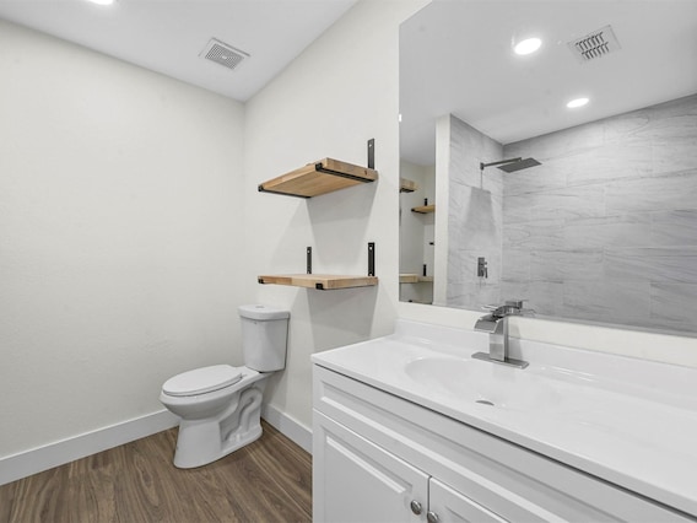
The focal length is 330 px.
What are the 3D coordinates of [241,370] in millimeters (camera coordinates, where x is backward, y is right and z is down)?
(-2154, -690, 700)

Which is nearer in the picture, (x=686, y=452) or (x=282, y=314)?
(x=686, y=452)

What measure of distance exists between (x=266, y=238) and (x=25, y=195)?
4.31 ft

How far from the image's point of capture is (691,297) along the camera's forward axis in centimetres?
83

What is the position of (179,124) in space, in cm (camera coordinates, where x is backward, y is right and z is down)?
(-235, -118, -96)

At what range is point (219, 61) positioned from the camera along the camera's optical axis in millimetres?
2138

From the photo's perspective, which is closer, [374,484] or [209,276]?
[374,484]

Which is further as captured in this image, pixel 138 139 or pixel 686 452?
pixel 138 139

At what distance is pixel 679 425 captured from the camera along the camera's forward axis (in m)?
0.68

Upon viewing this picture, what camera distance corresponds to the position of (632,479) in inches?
19.8

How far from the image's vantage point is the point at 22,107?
71.9 inches

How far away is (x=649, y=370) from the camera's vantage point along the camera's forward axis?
2.80 ft

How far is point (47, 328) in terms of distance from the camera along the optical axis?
6.20ft

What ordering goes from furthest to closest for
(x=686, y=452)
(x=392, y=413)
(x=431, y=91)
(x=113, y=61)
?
1. (x=113, y=61)
2. (x=431, y=91)
3. (x=392, y=413)
4. (x=686, y=452)

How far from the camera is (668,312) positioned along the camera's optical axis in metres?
0.86

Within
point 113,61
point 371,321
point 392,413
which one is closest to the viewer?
point 392,413

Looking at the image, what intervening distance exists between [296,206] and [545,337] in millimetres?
1544

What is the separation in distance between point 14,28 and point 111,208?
1003mm

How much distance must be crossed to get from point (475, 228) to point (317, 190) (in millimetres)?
919

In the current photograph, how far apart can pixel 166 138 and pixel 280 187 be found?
112 cm

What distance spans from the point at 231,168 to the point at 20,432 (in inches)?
79.1

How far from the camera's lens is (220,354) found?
252 cm

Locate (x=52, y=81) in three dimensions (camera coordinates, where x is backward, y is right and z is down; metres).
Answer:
(-1.91, -1.68, -1.02)
